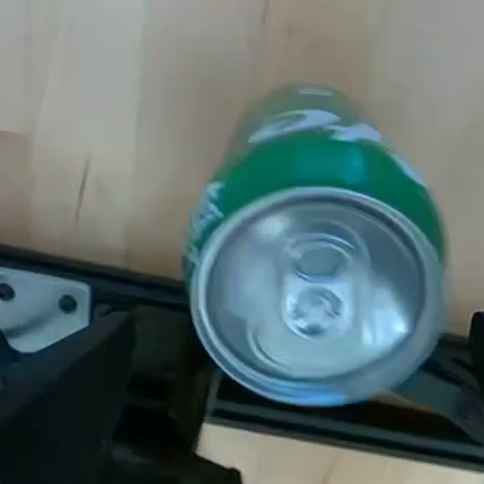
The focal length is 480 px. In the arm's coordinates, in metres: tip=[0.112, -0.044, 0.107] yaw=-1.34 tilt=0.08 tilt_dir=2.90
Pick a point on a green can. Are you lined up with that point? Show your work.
Green can: at (315, 303)
Spot straight below the gripper: (295, 322)
Error right in the picture ≈ 0.004 m
Error up in the picture ≈ 0.005 m
Picture right, in the arm's axes = (cos(yaw), sin(yaw)) = (cos(-1.34), sin(-1.34)) = (0.229, -0.973)
Picture up, in the arm's axes = (-sin(yaw), cos(yaw)) = (0.973, 0.229)
Move = error right × picture right + error up × picture up = 0.004 × (0.229, -0.973) + 0.005 × (0.973, 0.229) = (0.006, -0.003) m
New position = tip + move = (0.112, -0.044) + (0.006, -0.003) = (0.118, -0.047) m
Distance to move = √(0.006² + (-0.003)²) = 0.007 m
Lined up (within 0.02 m)? 0.007 < 0.02, so yes
